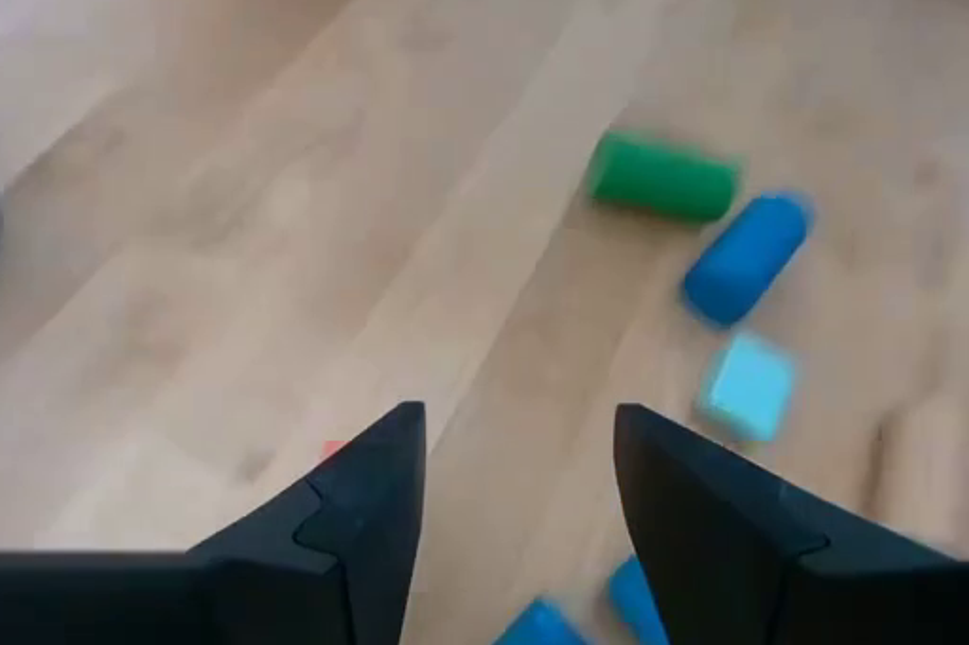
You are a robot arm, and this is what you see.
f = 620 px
Is the pixel column number of the blue cylinder seen at (746, 260) lower than that of the image's centre column?
no
If this image were a map with north pointing up, which of the green cylinder seen at (663, 180) or the light blue cube seen at (748, 386) would lie further north?
the green cylinder
If the gripper sweeps from the far left of the camera view to the far right, does it pass the light blue cube seen at (748, 386) before or after passing its current position?
after
If this image were a map with north pointing down, which of the light blue cube seen at (748, 386) or the green cylinder seen at (663, 180) would lie further north?
the light blue cube
